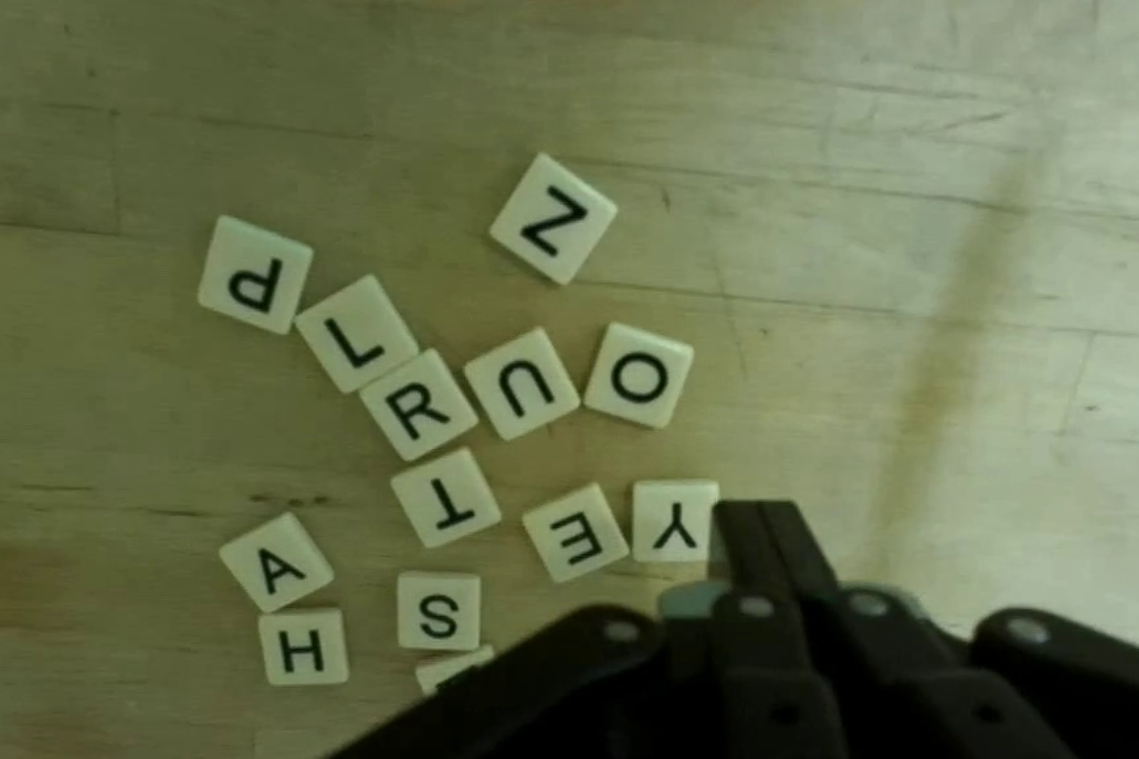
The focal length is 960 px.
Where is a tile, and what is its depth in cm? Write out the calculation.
Location: (553, 219)
Endpoints: (525, 260), (580, 179)
Span in pixels = √((580 - 525)² + (260 - 179)²) = 98 px
True span ≈ 1.9 cm
Distance = focal length · true span / span in pixels = 960 · 1.9 / 98 = 18.6 cm
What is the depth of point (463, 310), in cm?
19.8
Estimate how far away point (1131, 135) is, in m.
0.187
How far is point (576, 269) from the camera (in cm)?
19.1
